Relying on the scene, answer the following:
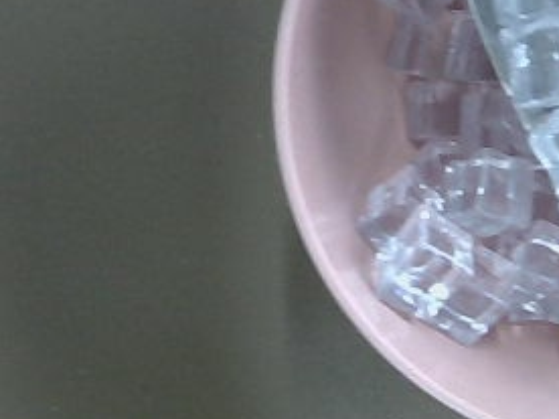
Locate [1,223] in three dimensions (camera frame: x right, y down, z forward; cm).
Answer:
(-10.0, 0.5, 35.5)

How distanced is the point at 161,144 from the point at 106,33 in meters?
0.045

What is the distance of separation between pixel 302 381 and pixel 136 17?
0.482 feet

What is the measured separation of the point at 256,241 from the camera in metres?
0.349

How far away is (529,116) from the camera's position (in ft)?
0.836

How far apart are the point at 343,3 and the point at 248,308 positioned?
0.412ft

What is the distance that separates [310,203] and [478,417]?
73 millimetres

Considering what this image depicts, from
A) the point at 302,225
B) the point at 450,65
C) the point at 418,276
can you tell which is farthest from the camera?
the point at 450,65

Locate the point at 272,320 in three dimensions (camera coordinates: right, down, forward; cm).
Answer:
(-0.2, 4.1, 35.1)

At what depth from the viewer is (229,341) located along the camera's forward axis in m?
0.353

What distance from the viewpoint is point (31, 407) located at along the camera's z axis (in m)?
0.360

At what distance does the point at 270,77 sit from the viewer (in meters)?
0.344

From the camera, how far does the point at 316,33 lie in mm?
264

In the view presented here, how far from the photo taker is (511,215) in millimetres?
285

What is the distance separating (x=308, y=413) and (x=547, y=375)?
9.9 cm

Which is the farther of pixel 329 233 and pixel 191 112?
pixel 191 112

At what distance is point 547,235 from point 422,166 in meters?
0.051

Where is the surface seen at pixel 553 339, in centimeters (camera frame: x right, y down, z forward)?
(9.1, 4.3, 30.6)

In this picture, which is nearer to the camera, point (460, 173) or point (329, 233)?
point (329, 233)

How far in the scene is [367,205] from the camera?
301mm

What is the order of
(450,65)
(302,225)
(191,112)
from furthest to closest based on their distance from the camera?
1. (191,112)
2. (450,65)
3. (302,225)

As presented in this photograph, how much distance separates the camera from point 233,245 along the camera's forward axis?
1.147 feet

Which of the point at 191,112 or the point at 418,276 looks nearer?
the point at 418,276
